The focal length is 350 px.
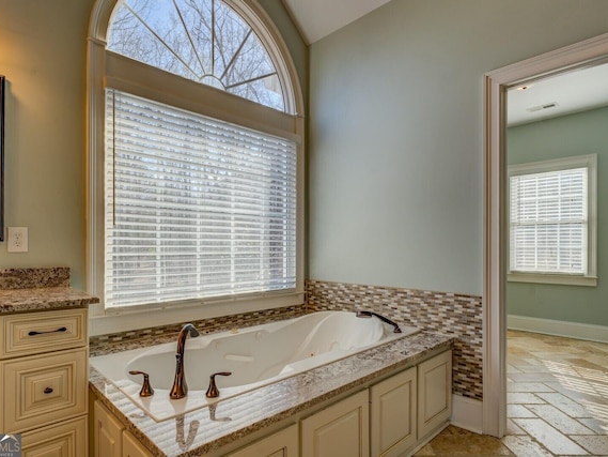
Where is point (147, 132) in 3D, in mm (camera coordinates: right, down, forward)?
(-993, -611, 2215)

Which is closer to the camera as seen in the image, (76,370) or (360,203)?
(76,370)

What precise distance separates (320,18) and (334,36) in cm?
20

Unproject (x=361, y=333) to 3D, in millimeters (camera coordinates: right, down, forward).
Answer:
(430, 785, 2651)

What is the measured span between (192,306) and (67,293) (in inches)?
36.1

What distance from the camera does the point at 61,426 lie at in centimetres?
147

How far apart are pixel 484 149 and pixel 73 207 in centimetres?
250

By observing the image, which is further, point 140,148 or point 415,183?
point 415,183

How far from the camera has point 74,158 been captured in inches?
77.0

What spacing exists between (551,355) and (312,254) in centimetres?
283

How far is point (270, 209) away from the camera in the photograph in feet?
9.87

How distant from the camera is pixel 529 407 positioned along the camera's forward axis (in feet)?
8.58

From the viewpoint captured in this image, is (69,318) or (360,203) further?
(360,203)

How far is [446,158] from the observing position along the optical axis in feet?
8.13

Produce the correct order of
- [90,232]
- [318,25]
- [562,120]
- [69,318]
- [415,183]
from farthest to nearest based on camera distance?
1. [562,120]
2. [318,25]
3. [415,183]
4. [90,232]
5. [69,318]

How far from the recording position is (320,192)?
10.8 ft

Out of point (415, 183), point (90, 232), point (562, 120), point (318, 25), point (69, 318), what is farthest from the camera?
point (562, 120)

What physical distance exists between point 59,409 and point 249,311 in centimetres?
150

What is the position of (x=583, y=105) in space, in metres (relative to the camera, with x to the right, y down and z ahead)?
(3.35, -1.47, 4.32)

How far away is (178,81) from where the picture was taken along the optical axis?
2.39 m

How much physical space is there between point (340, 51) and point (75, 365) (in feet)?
9.89

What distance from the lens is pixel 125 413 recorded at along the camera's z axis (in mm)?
1274

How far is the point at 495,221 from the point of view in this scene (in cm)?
224
